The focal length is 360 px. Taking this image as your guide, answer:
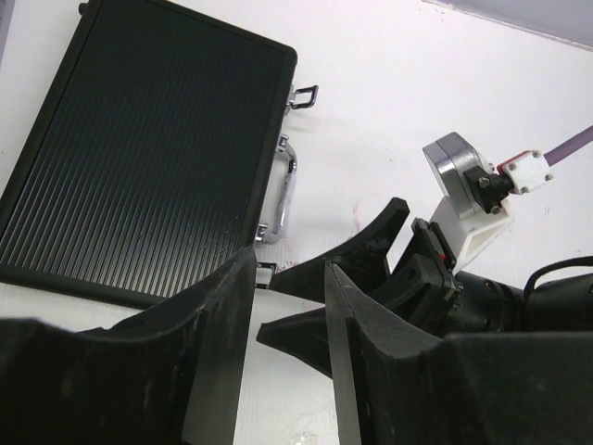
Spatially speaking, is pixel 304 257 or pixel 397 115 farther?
pixel 397 115

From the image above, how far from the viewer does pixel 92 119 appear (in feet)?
1.028

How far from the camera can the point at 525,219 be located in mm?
524

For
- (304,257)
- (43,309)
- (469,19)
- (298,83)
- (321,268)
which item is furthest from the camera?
(469,19)

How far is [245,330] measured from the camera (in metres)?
0.126

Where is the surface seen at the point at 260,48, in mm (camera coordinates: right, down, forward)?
(-40, -187, 379)

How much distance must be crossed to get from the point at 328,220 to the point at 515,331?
23.7 centimetres

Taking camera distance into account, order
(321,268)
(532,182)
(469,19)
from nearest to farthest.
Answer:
(532,182)
(321,268)
(469,19)

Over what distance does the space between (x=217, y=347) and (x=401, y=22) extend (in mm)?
578

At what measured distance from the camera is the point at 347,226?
1.433 feet

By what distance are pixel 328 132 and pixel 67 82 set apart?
0.279 m

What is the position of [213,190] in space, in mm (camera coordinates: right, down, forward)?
(-78, -33, 332)

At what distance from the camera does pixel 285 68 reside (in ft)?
1.257

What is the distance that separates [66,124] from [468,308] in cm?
34.5

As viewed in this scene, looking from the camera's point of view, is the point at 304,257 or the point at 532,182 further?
the point at 304,257

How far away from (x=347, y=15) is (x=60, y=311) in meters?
0.504

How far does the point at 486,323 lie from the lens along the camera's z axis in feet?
0.757

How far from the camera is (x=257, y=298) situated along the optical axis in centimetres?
38.7

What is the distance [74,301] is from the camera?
33.6cm

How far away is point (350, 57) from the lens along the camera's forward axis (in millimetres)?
491

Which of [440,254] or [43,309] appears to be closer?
[440,254]

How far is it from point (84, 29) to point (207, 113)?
132mm

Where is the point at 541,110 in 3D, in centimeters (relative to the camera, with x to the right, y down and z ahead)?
(39.4, -18.8, 58.3)
